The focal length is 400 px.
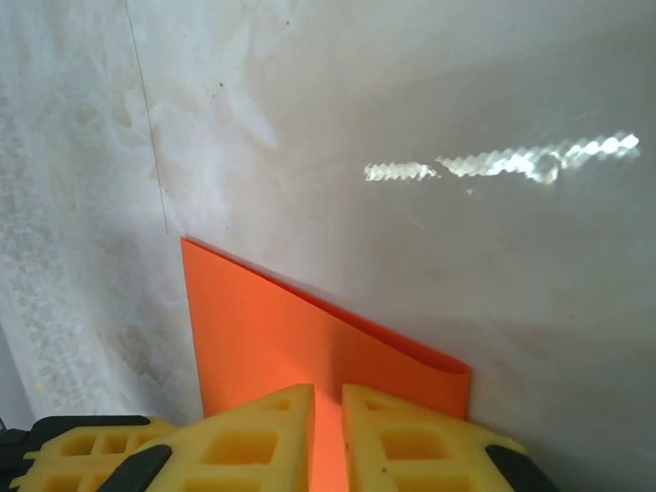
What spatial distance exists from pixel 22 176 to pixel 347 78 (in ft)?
0.843

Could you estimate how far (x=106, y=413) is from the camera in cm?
25.8

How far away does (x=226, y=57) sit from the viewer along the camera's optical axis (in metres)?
0.091

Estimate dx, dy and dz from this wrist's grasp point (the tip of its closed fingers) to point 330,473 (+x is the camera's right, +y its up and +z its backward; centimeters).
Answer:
(0.0, -2.4, -1.4)

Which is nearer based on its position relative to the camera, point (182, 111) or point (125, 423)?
point (182, 111)

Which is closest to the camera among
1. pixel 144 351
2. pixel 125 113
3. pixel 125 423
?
pixel 125 113

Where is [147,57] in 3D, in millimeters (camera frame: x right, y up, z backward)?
(-51, 55, -113)

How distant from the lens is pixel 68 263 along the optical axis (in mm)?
223

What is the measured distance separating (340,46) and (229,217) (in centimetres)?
5.4

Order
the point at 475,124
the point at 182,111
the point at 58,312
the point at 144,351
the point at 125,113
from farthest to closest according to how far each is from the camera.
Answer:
the point at 58,312, the point at 144,351, the point at 125,113, the point at 182,111, the point at 475,124

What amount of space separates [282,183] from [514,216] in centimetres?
5.0

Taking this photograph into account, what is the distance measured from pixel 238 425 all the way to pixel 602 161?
0.068 m

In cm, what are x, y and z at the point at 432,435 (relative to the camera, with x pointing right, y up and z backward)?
(1.8, -3.2, -6.9)

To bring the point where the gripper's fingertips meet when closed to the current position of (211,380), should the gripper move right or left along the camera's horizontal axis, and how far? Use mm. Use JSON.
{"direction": "left", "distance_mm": 42}

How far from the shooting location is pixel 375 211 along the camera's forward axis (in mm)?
75

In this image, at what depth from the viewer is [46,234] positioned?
23.8cm

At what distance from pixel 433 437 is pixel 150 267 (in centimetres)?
12.0

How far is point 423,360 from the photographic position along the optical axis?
77 millimetres

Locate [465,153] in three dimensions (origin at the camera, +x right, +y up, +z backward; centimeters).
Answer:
(2.1, 1.5, -6.1)

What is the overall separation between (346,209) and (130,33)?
0.090 m

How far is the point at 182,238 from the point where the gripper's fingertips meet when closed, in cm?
6.9

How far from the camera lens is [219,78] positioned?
0.094m

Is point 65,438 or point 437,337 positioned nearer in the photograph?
point 437,337

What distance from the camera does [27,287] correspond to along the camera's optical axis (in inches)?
12.83

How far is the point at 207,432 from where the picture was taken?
6.8 cm

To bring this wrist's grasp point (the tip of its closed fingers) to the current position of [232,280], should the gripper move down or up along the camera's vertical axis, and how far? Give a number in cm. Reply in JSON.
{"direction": "up", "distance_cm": 2.7}
